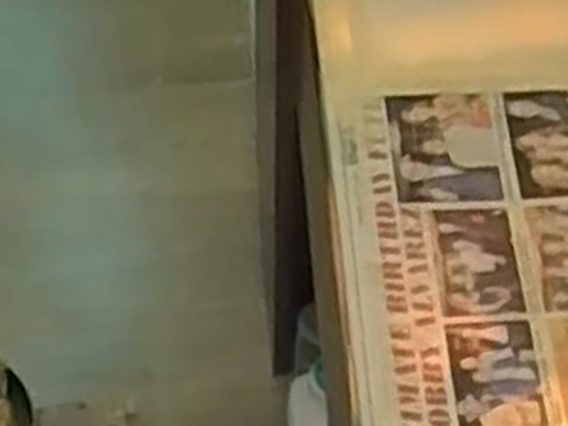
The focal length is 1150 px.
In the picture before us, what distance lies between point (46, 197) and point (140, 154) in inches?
6.48

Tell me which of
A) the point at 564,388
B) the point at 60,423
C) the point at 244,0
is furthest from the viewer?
the point at 244,0

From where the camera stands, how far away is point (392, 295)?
0.675 metres

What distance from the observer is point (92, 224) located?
5.730 feet

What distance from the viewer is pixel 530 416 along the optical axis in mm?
631

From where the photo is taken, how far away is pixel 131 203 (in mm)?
1783

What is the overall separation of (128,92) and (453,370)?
4.257 feet

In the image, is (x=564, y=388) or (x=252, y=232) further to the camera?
(x=252, y=232)

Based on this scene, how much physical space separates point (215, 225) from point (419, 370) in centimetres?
112.8

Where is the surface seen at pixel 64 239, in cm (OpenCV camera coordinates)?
(-32.9, 4.0, 173.1)

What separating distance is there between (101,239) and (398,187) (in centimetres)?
107.8

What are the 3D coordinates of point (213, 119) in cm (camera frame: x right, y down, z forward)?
(-11.2, -14.9, 185.8)

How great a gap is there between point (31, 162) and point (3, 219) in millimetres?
108

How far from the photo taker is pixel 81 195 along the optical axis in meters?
1.785

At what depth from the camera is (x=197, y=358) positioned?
164.8 cm

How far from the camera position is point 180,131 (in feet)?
6.043

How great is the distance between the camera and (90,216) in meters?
1.758

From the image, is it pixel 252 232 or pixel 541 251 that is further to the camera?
pixel 252 232

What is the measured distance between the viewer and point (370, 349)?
0.659 metres

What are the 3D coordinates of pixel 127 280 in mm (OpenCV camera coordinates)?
(-234, 101, 1718)

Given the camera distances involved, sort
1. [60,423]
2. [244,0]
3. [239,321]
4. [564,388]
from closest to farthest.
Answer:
[564,388] < [60,423] < [239,321] < [244,0]

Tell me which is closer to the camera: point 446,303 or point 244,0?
point 446,303

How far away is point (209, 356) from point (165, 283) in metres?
0.142
